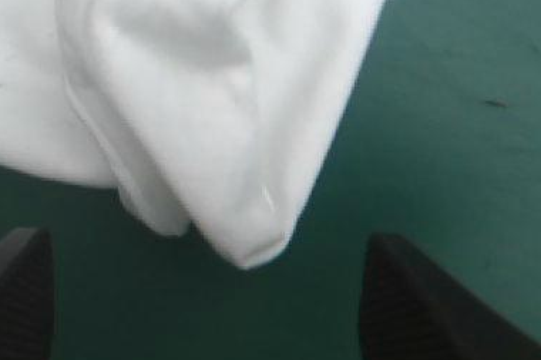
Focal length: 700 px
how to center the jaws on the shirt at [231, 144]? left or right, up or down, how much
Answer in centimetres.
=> Right 1 cm; up 1 cm
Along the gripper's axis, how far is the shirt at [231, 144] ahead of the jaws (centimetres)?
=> ~3 cm
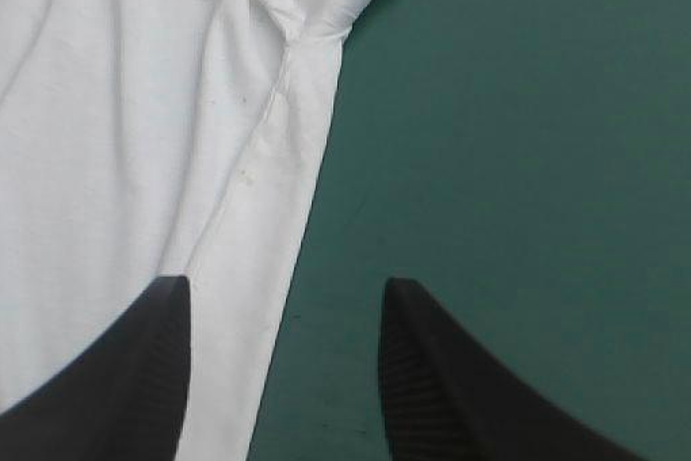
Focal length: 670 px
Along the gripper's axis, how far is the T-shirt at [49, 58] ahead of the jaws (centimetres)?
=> ~37 cm
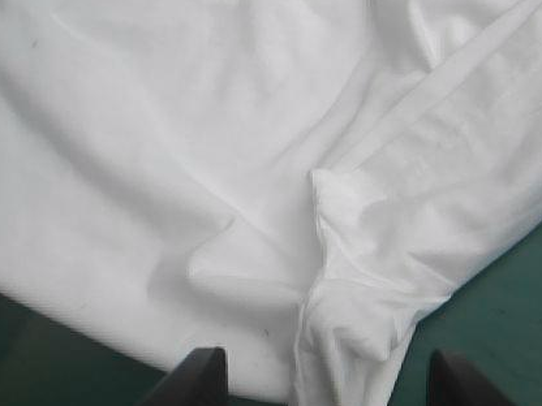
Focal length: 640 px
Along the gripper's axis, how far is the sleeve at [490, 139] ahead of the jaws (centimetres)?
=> ~21 cm
